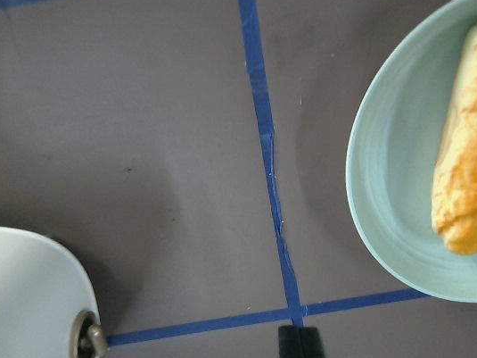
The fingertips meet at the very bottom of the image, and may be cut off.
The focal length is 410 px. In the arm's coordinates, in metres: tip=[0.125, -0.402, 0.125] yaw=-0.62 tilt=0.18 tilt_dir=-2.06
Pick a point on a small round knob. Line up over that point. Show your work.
Small round knob: pixel (100, 339)
Going straight down, the gripper lands at: (279, 230)
Offset right in the image ≈ -0.115 m
Offset up in the image ≈ -0.051 m
Image right, in the arm's axes = (cos(yaw), sin(yaw)) = (cos(-0.62), sin(-0.62)) = (0.814, -0.581)
Image up, in the arm's axes = (-sin(yaw), cos(yaw)) = (0.581, 0.814)
Move = offset right × image right + offset up × image up = -0.115 × (0.814, -0.581) + (-0.051) × (0.581, 0.814) = (-0.123, 0.025) m
Goal = tip + move = (0.125, -0.402) + (-0.123, 0.025) = (0.002, -0.377) m
Distance to move = √((-0.123)² + 0.025²) = 0.126 m
Lined up before moving (within 0.02 m)? 0.126 ≥ 0.02, so no
